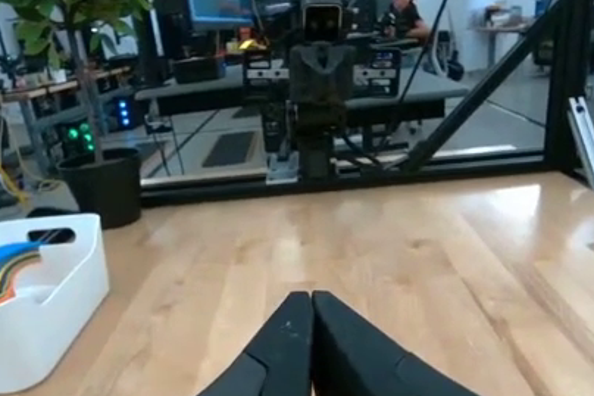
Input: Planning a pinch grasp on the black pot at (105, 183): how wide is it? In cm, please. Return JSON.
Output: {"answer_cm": 9.6}
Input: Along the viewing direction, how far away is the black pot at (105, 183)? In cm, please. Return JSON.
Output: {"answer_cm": 67.6}
